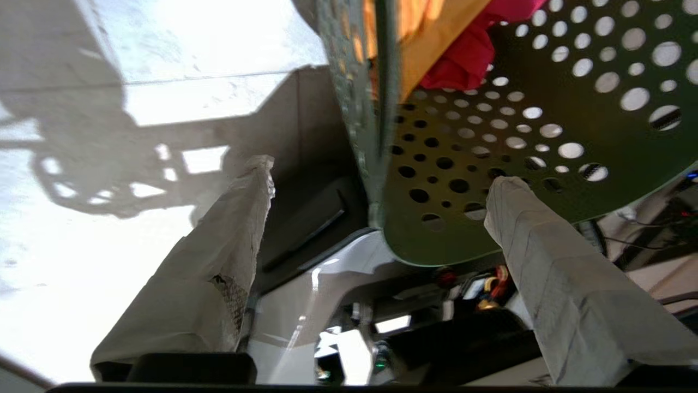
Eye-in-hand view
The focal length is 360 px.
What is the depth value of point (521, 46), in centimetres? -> 37.9 centimetres.
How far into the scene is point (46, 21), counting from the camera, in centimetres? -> 35.6 centimetres.
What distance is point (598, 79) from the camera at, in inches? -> 12.8 inches.
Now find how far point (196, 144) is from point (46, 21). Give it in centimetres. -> 19.3 centimetres.
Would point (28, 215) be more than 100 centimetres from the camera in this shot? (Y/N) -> N.
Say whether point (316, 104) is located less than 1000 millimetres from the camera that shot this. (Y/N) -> Y.
